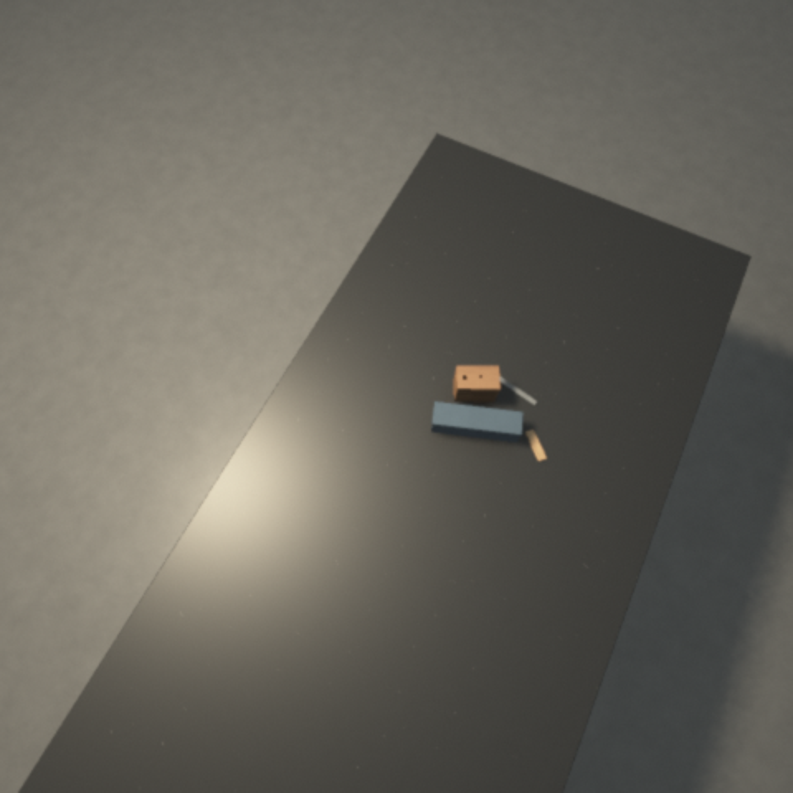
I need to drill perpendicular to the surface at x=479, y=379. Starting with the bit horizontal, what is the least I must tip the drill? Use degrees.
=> 89°
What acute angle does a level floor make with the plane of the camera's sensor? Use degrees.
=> 21°
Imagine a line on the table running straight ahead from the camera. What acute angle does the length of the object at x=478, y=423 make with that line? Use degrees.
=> 82°
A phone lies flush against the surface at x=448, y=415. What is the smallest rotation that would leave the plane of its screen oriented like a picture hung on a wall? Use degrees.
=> 89°
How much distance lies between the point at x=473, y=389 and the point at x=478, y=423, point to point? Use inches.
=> 3 inches
